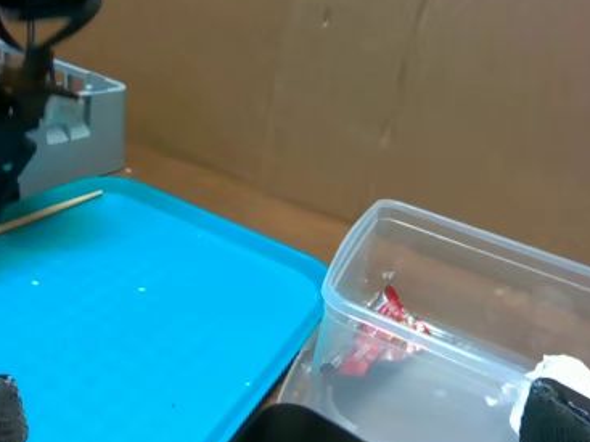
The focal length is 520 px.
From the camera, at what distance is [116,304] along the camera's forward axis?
40.1 cm

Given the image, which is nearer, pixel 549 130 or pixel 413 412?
pixel 413 412

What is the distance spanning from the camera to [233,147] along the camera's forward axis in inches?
27.16

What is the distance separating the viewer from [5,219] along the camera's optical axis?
1.523ft

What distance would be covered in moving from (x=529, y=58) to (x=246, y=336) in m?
0.387

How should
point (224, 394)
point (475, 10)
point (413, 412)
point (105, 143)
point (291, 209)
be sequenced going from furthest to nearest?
point (291, 209) → point (105, 143) → point (475, 10) → point (224, 394) → point (413, 412)

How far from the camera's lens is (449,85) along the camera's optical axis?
1.840 ft

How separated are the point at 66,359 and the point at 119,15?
52.1cm

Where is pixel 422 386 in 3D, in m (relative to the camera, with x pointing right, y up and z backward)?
(0.074, -0.097, -0.311)

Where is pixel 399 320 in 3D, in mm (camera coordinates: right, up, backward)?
(86, -82, -438)

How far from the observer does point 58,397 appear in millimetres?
311

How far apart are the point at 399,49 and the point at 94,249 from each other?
0.378 metres

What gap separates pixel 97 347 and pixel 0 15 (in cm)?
23.9

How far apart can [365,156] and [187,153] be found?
0.256 metres

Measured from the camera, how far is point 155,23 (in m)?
0.676

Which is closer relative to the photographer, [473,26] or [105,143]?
[473,26]

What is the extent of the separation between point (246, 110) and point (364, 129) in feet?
0.508

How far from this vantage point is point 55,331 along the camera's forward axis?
36.0 centimetres

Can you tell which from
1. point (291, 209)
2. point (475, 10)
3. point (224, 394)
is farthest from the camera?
point (291, 209)

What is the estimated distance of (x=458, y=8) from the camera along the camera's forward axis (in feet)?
1.747

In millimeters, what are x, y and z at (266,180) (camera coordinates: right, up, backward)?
(-39, 53, -688)

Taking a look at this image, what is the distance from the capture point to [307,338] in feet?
1.332

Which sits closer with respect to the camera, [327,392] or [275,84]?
[327,392]
